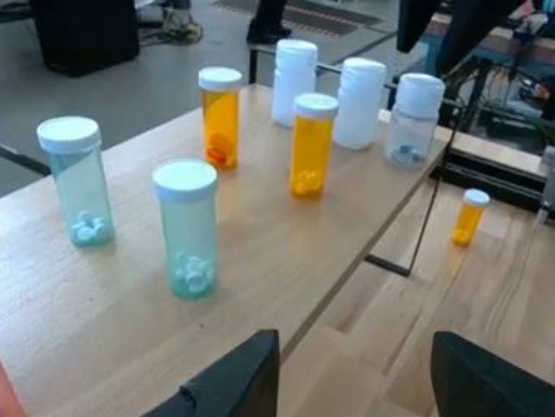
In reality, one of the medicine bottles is 0.9 inches wide.
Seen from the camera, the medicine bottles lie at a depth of 8.1 inches.
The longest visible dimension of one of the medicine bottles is 2.5 inches.
